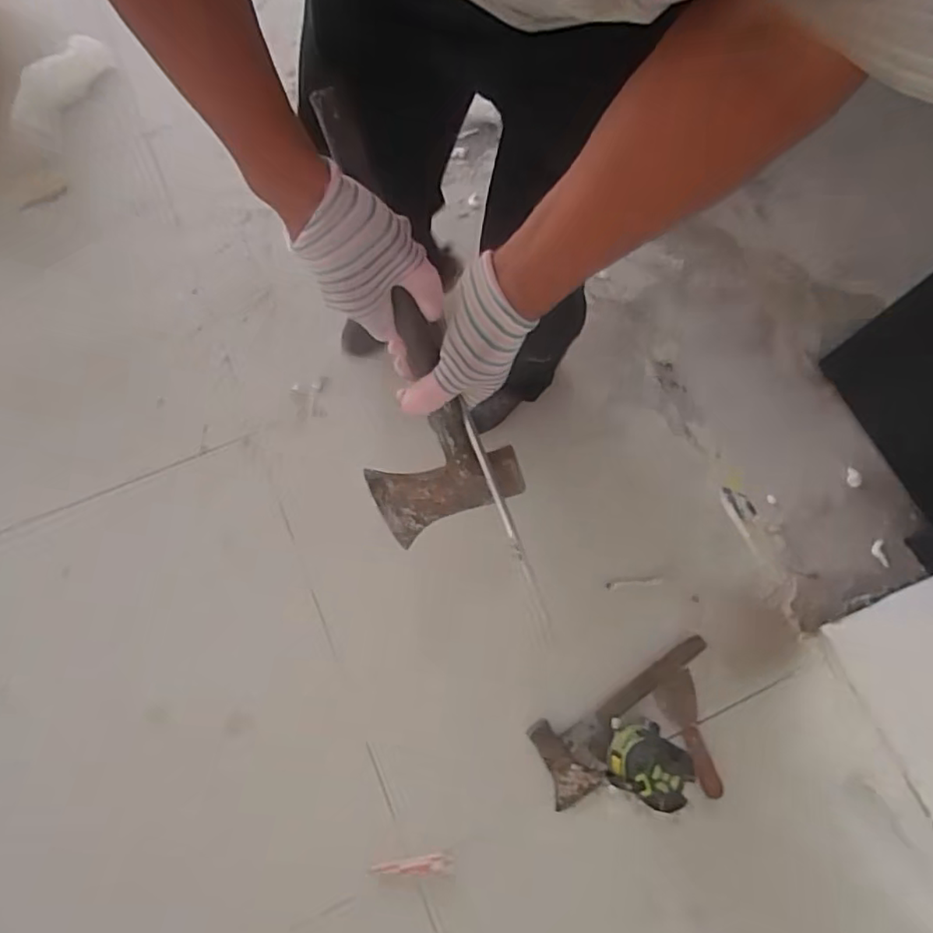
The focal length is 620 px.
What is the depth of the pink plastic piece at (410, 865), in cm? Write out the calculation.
Endpoints: (370, 872), (449, 860)
True size ≈ 12.3 cm
Size in pixels = √((449 - 370)² + (872 - 860)²) = 80 px
Depth = focal length × true size / size in pixels = 620 × 12.3 / 80 = 95.3 cm
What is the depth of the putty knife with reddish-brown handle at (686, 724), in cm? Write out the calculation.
Endpoints: (674, 673), (710, 799)
True size ≈ 21.9 cm
Size in pixels = √((710 - 674)² + (799 - 673)²) = 131 px
Depth = focal length × true size / size in pixels = 620 × 21.9 / 131 = 103.6 cm
